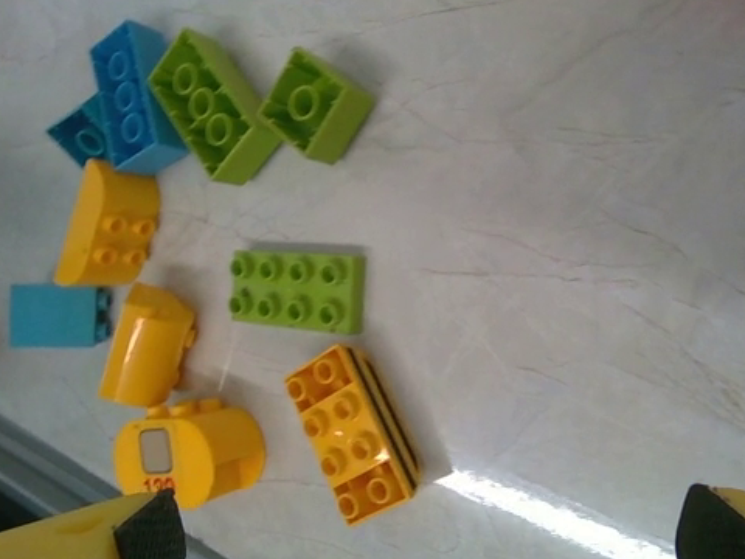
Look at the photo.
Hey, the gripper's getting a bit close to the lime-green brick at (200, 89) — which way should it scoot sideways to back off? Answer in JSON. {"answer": "right"}
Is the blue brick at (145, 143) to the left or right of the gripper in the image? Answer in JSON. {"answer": "left"}
